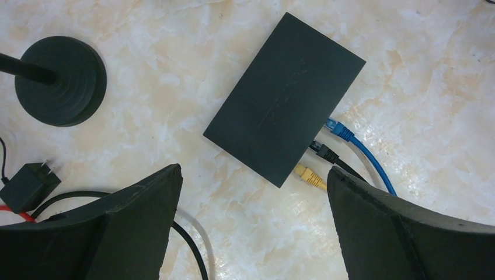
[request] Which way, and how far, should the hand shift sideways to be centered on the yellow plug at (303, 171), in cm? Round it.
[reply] right: 5
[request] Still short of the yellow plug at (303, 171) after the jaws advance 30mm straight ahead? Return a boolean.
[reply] True
